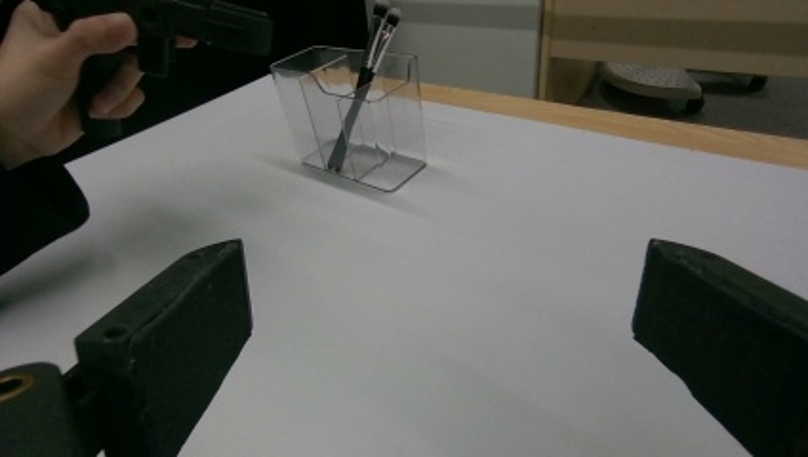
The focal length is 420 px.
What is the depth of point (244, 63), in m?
1.25
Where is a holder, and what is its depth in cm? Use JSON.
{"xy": [385, 115], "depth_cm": 32.6}
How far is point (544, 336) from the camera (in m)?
0.23
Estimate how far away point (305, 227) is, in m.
0.34
